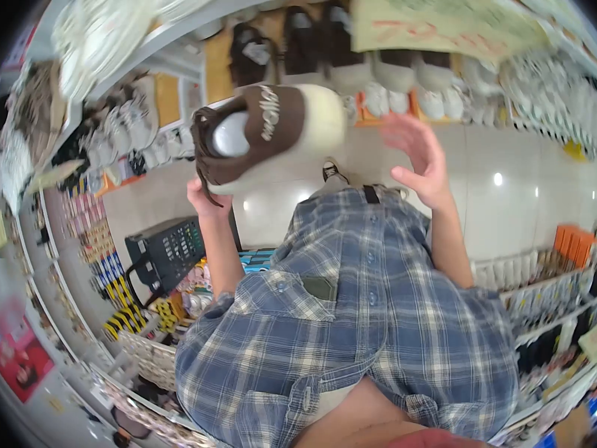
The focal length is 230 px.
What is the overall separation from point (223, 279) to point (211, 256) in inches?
1.91

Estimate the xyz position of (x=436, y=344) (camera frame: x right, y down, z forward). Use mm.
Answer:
(137, 121, 177)

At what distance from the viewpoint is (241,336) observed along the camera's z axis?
0.22 meters

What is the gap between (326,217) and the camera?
42.3cm

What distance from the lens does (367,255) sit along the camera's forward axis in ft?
0.99

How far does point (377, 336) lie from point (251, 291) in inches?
6.17

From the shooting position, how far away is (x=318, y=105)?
0.614 ft

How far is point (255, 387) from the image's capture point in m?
0.17

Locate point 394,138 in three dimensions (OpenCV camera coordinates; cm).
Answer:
(14.3, -13.1, 30.7)

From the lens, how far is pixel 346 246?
30.2 centimetres

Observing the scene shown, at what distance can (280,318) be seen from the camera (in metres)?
0.23

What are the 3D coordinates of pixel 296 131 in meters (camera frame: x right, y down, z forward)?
(-0.002, -0.081, 0.190)

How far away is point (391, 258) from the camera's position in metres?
0.30

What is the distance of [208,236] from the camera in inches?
15.56
